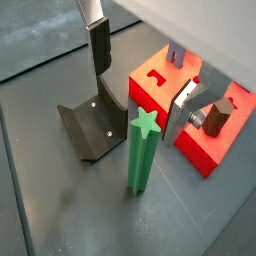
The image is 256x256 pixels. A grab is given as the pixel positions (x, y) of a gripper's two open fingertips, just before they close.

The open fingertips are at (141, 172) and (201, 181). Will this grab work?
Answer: No

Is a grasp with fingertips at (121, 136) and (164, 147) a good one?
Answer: Yes

